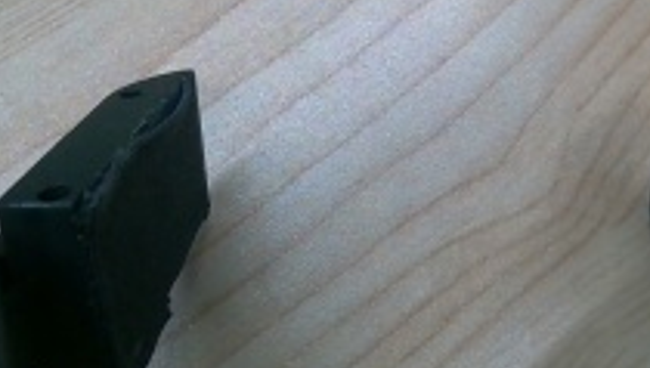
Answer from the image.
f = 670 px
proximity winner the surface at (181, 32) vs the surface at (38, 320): surface at (38, 320)
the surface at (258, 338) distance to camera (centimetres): 10.0
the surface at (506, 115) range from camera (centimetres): 10.8
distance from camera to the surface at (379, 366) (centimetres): 9.7
